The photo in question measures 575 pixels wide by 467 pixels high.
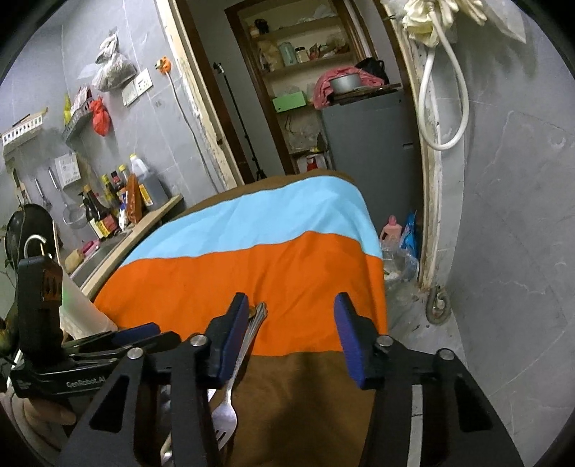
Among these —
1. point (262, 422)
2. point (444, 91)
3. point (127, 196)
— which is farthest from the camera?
point (127, 196)

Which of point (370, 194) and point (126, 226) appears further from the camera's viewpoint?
point (370, 194)

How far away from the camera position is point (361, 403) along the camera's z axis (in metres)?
0.120

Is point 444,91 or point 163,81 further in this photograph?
point 163,81

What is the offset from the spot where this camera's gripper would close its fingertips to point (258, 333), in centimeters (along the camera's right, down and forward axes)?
(-3.0, 4.8, 6.2)

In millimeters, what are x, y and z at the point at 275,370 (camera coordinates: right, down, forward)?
(-11, 102, 155)

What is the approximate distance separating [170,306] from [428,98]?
2.618ft

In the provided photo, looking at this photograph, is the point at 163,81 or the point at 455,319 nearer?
the point at 163,81

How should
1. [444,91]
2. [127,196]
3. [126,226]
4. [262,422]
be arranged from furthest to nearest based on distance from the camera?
[126,226] → [127,196] → [444,91] → [262,422]

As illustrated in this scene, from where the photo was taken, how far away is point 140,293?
0.296 metres

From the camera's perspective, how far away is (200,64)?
549 millimetres

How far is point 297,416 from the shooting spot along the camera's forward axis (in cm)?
11.7

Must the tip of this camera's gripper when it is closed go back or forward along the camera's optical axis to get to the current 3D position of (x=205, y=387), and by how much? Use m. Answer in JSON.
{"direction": "back", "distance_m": 0.071}

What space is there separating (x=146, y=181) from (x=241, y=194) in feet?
1.723

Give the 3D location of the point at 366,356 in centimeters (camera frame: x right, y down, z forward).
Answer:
(2.8, 4.2, 7.0)

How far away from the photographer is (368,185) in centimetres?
104.2

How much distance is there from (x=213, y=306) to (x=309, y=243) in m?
0.136

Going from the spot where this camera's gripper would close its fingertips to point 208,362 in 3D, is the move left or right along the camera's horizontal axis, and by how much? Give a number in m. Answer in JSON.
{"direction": "left", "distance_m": 0.030}

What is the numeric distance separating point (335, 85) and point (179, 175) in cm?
99.2

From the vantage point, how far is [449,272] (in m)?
0.817

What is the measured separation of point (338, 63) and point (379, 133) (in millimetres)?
1106

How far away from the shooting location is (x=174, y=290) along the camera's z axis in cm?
27.9

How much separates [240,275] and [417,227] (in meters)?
0.956

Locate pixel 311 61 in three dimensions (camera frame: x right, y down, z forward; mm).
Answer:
(176, -1463, 1347)

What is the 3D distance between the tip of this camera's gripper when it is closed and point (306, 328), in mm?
68

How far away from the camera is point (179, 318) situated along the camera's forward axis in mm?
233

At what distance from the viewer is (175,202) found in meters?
0.774
